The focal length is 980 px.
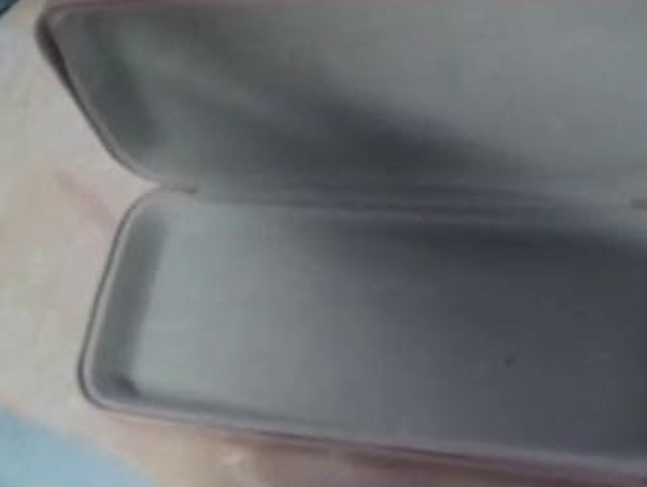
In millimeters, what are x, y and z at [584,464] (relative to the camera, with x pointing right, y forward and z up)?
(62, 225, -53)

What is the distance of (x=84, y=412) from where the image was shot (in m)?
0.275

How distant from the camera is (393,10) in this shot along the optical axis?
0.208 m

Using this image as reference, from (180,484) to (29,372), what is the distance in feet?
0.206

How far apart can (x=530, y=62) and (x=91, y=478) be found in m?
0.131

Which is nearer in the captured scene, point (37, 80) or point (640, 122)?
point (640, 122)

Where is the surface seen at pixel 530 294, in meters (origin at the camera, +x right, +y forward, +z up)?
(0.053, 0.249, -0.013)

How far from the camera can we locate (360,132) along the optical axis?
0.248 m

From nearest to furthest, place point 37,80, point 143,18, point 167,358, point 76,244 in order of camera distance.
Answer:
point 143,18 → point 167,358 → point 76,244 → point 37,80

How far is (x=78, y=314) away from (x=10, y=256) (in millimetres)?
36

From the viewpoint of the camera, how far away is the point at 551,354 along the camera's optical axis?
0.240 m

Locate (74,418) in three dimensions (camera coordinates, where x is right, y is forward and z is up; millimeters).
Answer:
(-71, 276, -49)

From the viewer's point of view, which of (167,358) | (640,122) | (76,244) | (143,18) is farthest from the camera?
(76,244)

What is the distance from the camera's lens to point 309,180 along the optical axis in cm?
27.0

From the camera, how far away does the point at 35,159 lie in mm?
322

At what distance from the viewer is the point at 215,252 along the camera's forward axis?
28.0 cm

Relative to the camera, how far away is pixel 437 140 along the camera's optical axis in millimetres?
242

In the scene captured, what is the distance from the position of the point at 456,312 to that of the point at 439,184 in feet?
0.113

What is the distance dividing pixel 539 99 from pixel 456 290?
0.060 m

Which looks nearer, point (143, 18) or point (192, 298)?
point (143, 18)

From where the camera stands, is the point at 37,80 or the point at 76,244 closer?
the point at 76,244

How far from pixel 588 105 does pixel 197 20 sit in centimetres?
9.2

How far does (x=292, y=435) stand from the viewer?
251 millimetres
